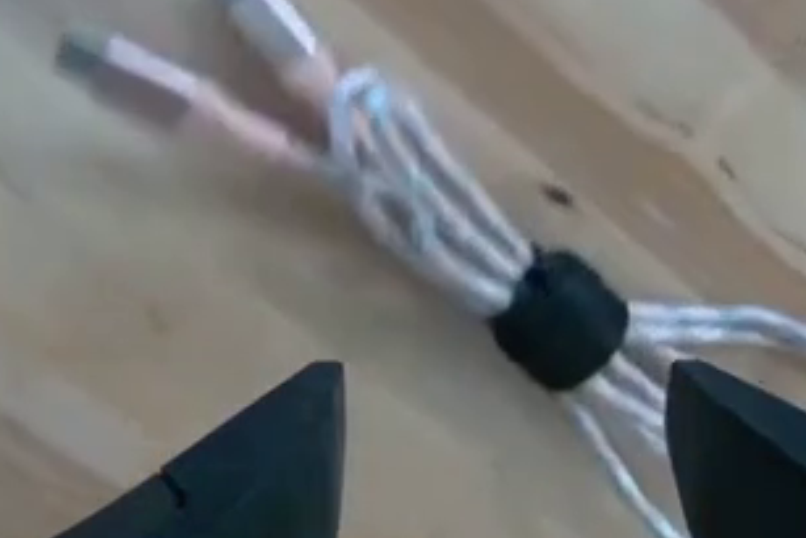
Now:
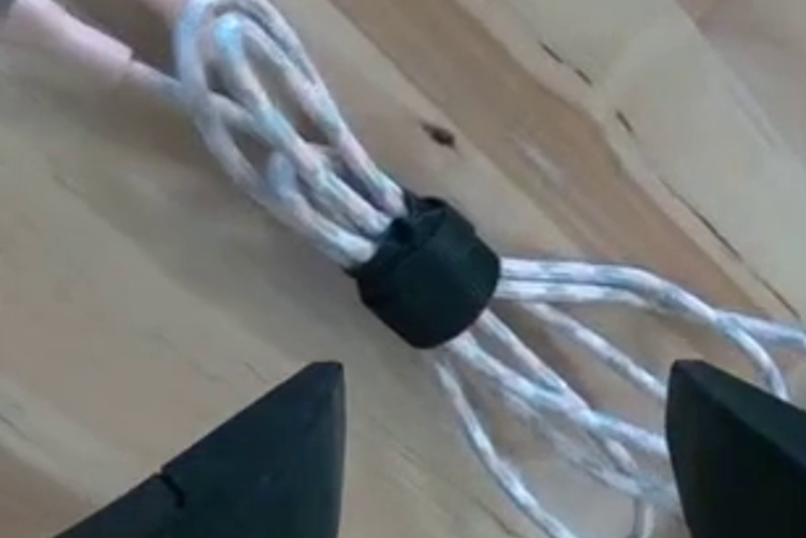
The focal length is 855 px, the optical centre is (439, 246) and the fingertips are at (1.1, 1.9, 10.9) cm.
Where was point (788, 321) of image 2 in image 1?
out of view
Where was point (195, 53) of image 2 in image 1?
[344, 132]
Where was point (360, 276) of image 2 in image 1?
[498, 325]
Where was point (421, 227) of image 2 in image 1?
[551, 273]
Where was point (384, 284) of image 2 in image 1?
[520, 329]
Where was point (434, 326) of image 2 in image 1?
[569, 368]
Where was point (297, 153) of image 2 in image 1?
[438, 209]
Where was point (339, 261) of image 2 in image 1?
[479, 310]
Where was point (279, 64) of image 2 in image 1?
[415, 135]
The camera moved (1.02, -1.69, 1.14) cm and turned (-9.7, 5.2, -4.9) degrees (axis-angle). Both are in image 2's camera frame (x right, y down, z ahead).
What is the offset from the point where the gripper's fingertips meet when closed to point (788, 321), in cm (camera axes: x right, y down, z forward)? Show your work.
In image 1: out of view, so can't triangulate
Depth by eye ~ 18.6 cm
Right of the camera = (x - centre x) * depth / focal length = (788 - 439) * 18.6 / 855 = 7.6 cm
Down from the camera = (y - centre y) * depth / focal length = (321 - 246) * 18.6 / 855 = 1.6 cm
Offset = (right, down, depth) - fingertips = (7.6, 1.6, 18.6) - (1.1, 1.9, 10.9) = (6.5, -0.3, 7.7) cm
Between the fingers? no
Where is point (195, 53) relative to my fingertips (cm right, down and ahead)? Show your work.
In image 1: (344, 132)
Lens distortion: small
Without the rotation = (344, 132) rotated by (9.7, -5.2, 4.9) degrees = (276, -35)
Disparity in y = -35 - 53 = -88 px
Pixels from centre = -35 - 246 = -281 px
Depth = (focal length * move down - pixels from centre * move ahead) / disparity = (855 * (-1.69) - (-281) * 1.14) / (-88) = (-1444.95 - (-320.34)) / (-88) = -1124.61 / (-88) = 12.8 cm
Right of the camera = (x - centre x) * depth / focal length = (195 - 439) * 12.8 / 855 = -3.7 cm
Down from the camera = (y - centre y) * depth / focal length = (53 - 246) * 12.8 / 855 = -2.9 cm
Offset = (right, down, depth) - fingertips = (-3.7, -2.9, 12.8) - (1.1, 1.9, 10.9) = (-4.8, -4.8, 1.9) cm
Between the fingers? no
